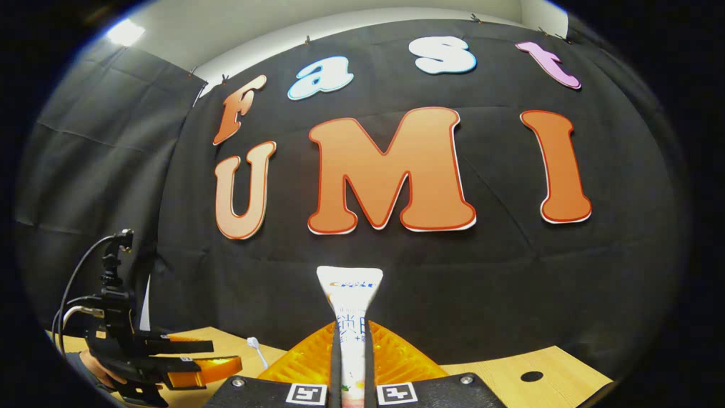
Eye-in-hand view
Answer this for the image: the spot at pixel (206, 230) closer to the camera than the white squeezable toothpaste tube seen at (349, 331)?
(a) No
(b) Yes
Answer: a
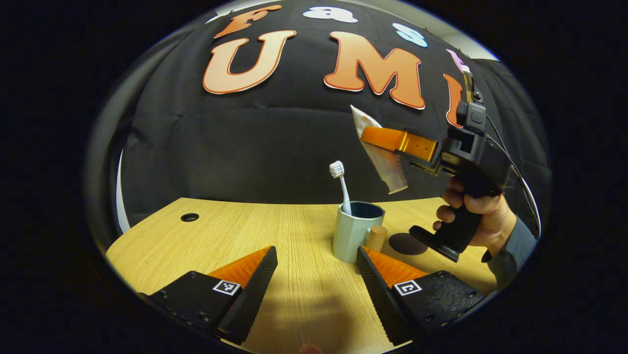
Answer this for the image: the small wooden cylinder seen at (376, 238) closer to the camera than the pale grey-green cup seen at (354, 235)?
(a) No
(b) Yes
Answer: b
